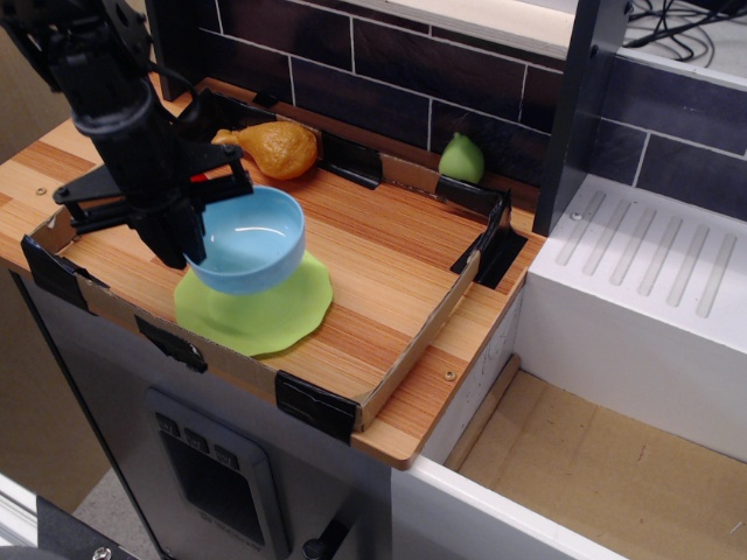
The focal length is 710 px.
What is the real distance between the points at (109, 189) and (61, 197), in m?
0.026
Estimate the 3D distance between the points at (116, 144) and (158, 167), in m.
0.025
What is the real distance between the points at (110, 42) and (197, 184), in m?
0.097
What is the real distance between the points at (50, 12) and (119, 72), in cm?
5.3
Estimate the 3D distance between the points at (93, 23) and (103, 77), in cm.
3.1
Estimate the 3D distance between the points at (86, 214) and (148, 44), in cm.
10.5
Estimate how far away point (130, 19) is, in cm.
32.2
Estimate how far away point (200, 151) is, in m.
0.388
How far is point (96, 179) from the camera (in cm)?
38.4
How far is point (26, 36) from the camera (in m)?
0.307
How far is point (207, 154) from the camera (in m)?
0.386
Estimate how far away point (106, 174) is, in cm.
38.5
